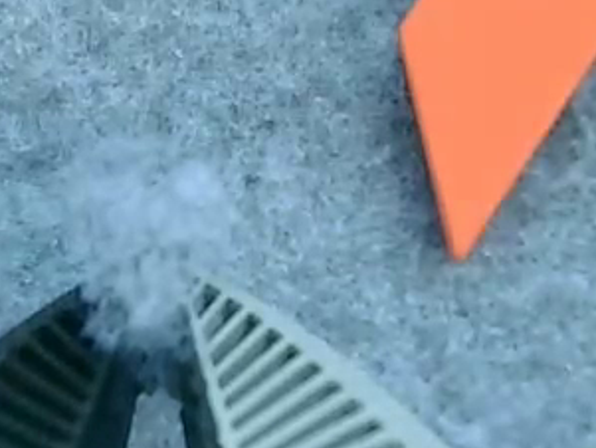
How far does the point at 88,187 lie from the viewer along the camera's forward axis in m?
0.129

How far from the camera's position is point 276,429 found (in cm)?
9.5

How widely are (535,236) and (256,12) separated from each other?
0.168 ft

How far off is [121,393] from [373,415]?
0.034m

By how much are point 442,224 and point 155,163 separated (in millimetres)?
42

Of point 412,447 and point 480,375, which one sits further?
point 480,375

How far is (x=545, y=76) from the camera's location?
11.8cm

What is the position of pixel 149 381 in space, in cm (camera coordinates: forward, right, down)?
(11.8, -1.9, 2.1)

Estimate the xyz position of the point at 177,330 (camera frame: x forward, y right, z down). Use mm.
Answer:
(118, -16, 14)

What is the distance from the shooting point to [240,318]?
0.365 ft

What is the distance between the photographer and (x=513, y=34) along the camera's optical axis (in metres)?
0.118

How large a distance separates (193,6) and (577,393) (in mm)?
77

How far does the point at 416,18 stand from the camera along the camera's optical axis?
0.396 ft

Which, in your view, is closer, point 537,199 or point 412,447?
point 412,447

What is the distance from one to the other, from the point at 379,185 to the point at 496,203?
0.017 metres

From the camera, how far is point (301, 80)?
13.1 centimetres

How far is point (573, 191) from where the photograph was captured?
132 millimetres

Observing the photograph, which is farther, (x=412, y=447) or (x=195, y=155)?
(x=195, y=155)

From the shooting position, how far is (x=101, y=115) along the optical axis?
0.130 m

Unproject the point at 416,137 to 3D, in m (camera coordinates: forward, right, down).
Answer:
(0.131, 0.017, -0.013)
